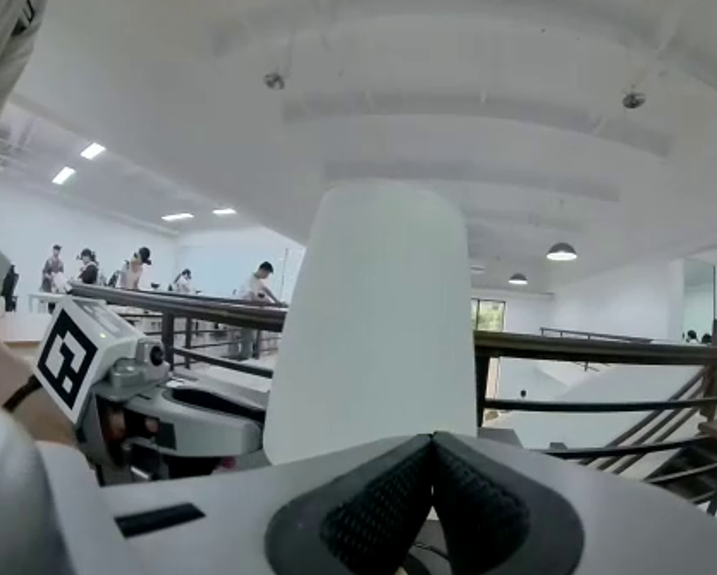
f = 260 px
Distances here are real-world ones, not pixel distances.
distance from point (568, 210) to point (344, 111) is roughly 448 centimeters
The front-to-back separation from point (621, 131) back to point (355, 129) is 174 centimeters.
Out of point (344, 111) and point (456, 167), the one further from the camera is point (456, 167).
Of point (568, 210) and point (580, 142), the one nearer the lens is point (580, 142).
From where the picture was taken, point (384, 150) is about 414 centimeters away.
